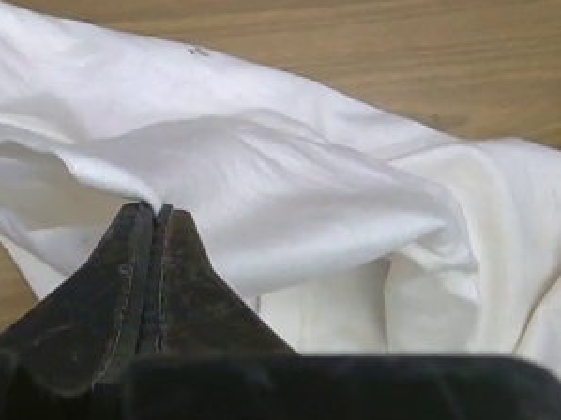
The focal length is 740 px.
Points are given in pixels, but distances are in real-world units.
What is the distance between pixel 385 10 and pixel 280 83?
85 mm

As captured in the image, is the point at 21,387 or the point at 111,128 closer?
the point at 21,387

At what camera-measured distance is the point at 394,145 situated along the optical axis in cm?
33.9

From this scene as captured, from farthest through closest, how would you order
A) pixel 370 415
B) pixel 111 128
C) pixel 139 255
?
pixel 111 128 → pixel 139 255 → pixel 370 415

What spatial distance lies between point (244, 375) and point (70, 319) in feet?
0.189

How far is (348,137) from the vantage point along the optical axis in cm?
33.0

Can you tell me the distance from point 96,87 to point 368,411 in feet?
0.873

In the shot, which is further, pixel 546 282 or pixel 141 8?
pixel 546 282

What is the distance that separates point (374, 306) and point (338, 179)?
10.5 centimetres

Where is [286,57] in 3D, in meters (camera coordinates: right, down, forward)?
(0.002, -0.073, 0.348)

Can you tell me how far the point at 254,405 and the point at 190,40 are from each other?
12.33 inches

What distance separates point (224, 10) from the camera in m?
0.339

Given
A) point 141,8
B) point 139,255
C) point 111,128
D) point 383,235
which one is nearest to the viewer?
point 139,255

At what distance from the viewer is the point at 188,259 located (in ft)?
0.362

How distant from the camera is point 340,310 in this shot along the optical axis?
0.334 metres

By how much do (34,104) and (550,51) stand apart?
27.5 centimetres

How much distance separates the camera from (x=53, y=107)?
0.275 m

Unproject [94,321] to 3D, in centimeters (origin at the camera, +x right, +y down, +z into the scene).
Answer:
(-2.2, 1.3, 8.6)

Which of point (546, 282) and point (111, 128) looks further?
point (546, 282)

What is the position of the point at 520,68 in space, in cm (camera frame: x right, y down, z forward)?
(12.4, -7.5, 39.6)

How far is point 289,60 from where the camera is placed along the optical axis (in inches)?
13.72

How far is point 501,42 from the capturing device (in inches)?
15.47

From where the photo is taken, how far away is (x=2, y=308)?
29.4cm
